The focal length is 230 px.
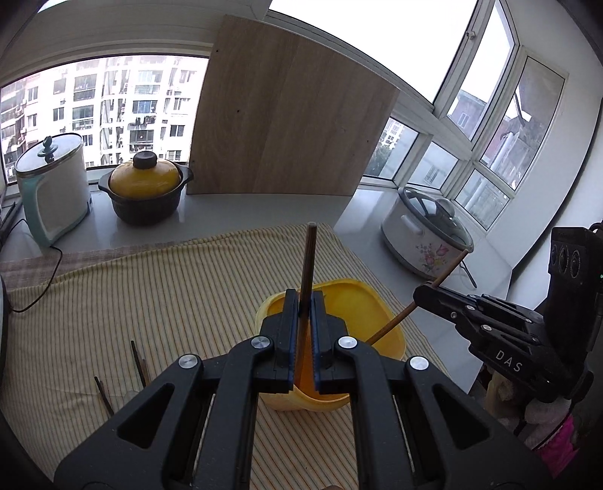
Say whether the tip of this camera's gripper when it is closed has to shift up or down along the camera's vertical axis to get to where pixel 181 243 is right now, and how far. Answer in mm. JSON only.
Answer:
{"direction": "up", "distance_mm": 27}

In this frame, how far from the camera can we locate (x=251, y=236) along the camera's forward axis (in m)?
0.44

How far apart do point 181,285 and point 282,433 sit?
249mm

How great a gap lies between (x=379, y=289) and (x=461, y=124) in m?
1.14

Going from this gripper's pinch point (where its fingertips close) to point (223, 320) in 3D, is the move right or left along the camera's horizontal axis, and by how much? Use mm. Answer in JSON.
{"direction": "left", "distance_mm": 110}

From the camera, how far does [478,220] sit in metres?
1.30

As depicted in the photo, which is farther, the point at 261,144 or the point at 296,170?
the point at 296,170

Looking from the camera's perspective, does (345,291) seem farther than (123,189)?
No

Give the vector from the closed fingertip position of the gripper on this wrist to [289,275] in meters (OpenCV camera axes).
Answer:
(-0.023, 0.029, 0.276)

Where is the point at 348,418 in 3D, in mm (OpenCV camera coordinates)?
(63, 247, 245)

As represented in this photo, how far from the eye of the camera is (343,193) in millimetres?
747

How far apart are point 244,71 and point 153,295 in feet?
1.39

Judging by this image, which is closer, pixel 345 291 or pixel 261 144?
pixel 345 291

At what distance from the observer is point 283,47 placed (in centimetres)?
34.7

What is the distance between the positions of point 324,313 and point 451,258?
526 millimetres

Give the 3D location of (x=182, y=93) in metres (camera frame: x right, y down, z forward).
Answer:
(-0.262, -0.319, 0.384)

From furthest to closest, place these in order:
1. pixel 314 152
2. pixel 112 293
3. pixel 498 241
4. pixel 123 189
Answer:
pixel 498 241, pixel 314 152, pixel 123 189, pixel 112 293

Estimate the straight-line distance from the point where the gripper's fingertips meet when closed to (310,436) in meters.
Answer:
0.23

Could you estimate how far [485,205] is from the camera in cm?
124.1

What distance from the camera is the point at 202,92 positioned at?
1.125 feet

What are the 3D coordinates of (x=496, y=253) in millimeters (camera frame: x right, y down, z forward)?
(1285, 94, 1134)

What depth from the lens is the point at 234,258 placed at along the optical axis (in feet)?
1.27

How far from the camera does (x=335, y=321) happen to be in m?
0.10

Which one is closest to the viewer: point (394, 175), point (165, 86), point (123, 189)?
point (123, 189)

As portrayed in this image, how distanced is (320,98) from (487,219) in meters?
1.48

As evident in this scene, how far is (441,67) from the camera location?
64.6cm

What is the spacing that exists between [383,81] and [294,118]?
0.29 metres
